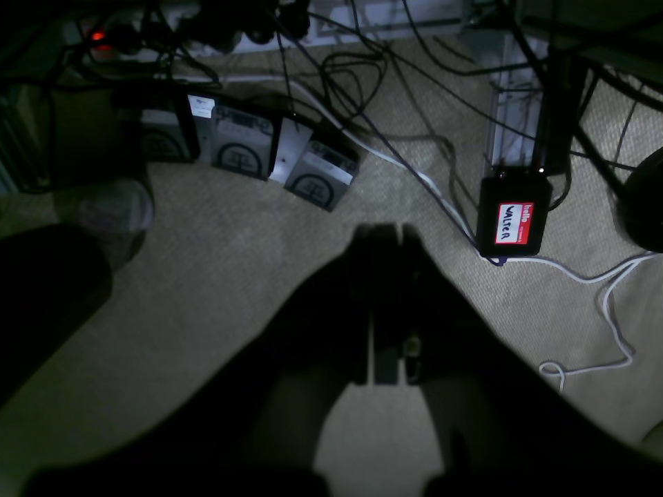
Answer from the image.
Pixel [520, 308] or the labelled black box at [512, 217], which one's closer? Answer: labelled black box at [512, 217]
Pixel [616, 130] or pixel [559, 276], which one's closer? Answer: pixel [616, 130]
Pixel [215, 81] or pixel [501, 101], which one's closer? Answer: pixel [501, 101]
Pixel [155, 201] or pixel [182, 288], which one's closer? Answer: pixel [155, 201]
